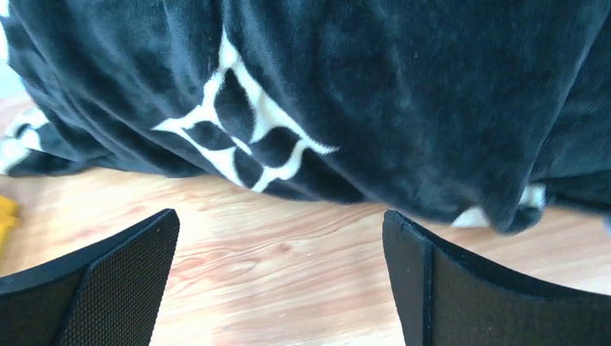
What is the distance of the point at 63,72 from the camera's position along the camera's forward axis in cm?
24.4

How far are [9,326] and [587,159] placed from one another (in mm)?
307

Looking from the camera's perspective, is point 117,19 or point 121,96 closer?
point 117,19

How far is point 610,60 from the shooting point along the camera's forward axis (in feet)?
0.626

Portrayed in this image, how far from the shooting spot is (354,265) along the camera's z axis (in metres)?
0.318

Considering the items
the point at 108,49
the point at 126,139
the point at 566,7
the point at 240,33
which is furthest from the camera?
the point at 126,139

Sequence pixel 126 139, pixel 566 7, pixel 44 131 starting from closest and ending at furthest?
pixel 566 7 → pixel 126 139 → pixel 44 131

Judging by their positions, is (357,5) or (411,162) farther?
(411,162)

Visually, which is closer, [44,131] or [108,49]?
[108,49]

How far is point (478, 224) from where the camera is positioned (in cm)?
28.3

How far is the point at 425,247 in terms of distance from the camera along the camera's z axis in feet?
0.338

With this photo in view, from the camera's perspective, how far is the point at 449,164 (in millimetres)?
224

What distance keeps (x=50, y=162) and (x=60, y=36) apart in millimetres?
256

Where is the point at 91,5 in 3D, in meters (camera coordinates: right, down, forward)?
(-0.135, -0.106, 0.221)

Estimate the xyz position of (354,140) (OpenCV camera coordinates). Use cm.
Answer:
(3.2, -2.1, 23.7)

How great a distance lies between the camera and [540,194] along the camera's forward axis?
0.287m

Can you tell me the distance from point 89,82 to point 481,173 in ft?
0.877

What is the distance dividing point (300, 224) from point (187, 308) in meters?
0.130

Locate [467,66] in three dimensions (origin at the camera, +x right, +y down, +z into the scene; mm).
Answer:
(83, -55, 188)

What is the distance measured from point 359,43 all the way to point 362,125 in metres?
0.051

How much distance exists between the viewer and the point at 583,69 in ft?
0.634

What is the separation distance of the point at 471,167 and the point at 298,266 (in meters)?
0.174

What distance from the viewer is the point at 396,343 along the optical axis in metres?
0.286
